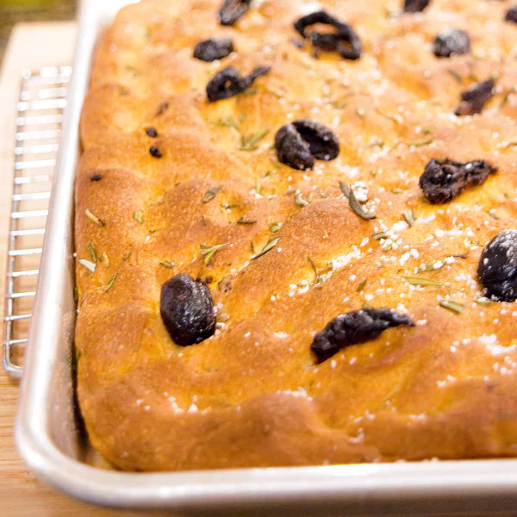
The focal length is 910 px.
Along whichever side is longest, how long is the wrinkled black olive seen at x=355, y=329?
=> 2.9 centimeters
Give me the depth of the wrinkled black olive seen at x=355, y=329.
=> 26.1 centimeters
